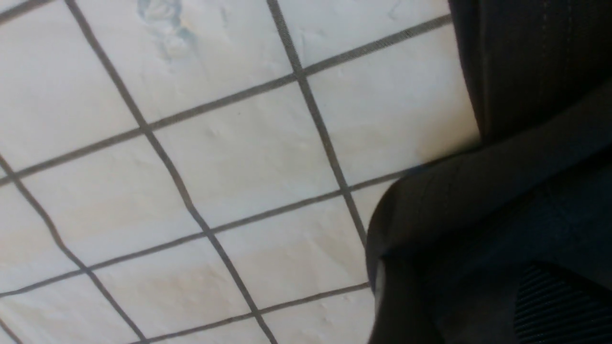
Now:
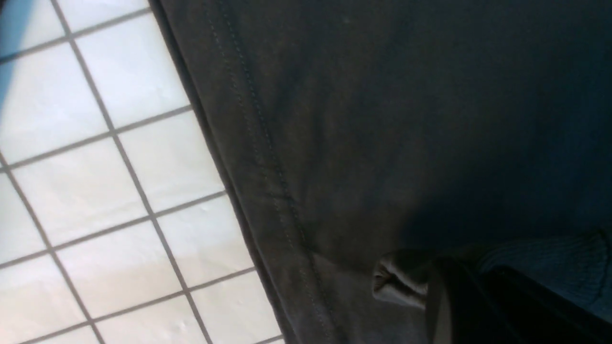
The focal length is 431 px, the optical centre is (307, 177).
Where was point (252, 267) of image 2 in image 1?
out of view
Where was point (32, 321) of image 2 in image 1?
out of view
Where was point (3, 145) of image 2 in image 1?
out of view
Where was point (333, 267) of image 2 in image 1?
out of view
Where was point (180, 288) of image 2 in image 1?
out of view
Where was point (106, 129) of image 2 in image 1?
out of view
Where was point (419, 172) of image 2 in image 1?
out of view
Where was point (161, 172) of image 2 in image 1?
out of view
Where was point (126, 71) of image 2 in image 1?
out of view
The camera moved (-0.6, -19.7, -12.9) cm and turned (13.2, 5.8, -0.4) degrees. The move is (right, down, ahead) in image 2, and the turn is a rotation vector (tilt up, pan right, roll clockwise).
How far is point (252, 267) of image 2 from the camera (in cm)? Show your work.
Same point in image 1: out of view, so can't triangulate
Depth by eye ~ 20.0 cm
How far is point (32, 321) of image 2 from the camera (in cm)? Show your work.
Same point in image 1: out of view, so can't triangulate
Depth by eye ~ 20.0 cm
